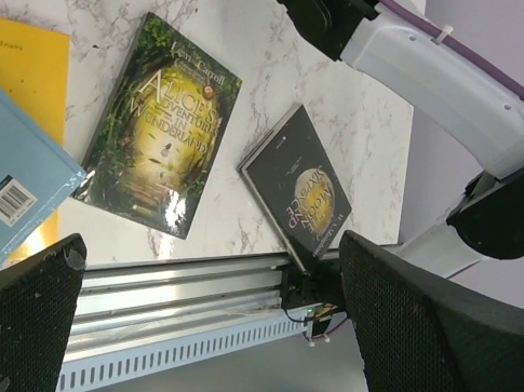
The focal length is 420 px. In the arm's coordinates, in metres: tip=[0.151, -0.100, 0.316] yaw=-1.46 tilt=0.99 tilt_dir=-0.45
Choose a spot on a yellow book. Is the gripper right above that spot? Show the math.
Yellow book: pixel (22, 56)
Where the gripper would land: (14, 188)
Error right in the picture ≈ 0.017 m
Error up in the picture ≈ 0.117 m
Picture right, in the arm's axes = (cos(yaw), sin(yaw)) = (cos(-1.46), sin(-1.46)) = (0.111, -0.994)
Picture up, in the arm's axes = (-sin(yaw), cos(yaw)) = (0.994, 0.111)
Move = error right · picture right + error up · picture up = 0.017 · (0.111, -0.994) + 0.117 · (0.994, 0.111) = (0.118, -0.004) m
Goal = tip + move = (0.151, -0.100) + (0.118, -0.004) = (0.269, -0.104) m
Distance to move = √(0.118² + (-0.004)²) = 0.118 m
Lined up (within 0.02 m)? 0.118 ≥ 0.02, so no
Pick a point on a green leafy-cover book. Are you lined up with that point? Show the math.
Green leafy-cover book: pixel (149, 159)
Where the gripper would land: (14, 188)
Error right in the picture ≈ 0.148 m
Error up in the picture ≈ 0.022 m
Picture right, in the arm's axes = (cos(yaw), sin(yaw)) = (cos(-1.46), sin(-1.46)) = (0.111, -0.994)
Picture up, in the arm's axes = (-sin(yaw), cos(yaw)) = (0.994, 0.111)
Move = error right · picture right + error up · picture up = 0.148 · (0.111, -0.994) + 0.022 · (0.994, 0.111) = (0.038, -0.145) m
Goal = tip + move = (0.151, -0.100) + (0.038, -0.145) = (0.189, -0.245) m
Distance to move = √(0.038² + (-0.145)²) = 0.150 m
Lined up (within 0.02 m)? 0.150 ≥ 0.02, so no
